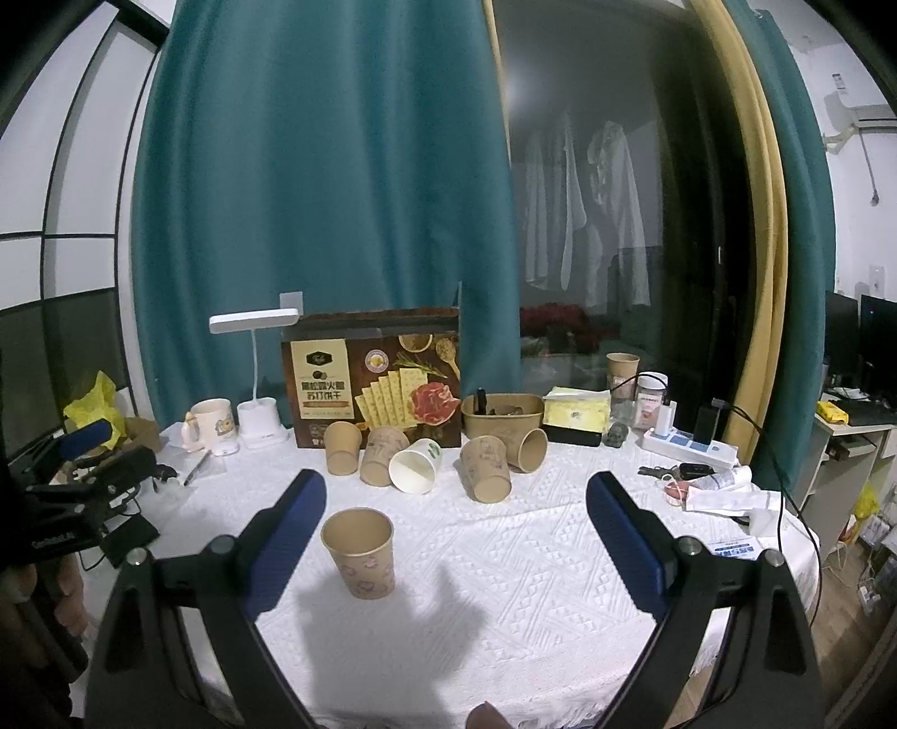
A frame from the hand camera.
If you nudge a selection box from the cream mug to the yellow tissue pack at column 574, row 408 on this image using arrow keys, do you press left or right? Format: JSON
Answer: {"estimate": "right"}
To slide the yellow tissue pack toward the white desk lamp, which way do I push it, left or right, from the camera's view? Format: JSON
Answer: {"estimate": "left"}
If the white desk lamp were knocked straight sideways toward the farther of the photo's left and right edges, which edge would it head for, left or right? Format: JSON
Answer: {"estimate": "right"}
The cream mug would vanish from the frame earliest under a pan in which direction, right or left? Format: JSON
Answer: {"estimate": "right"}
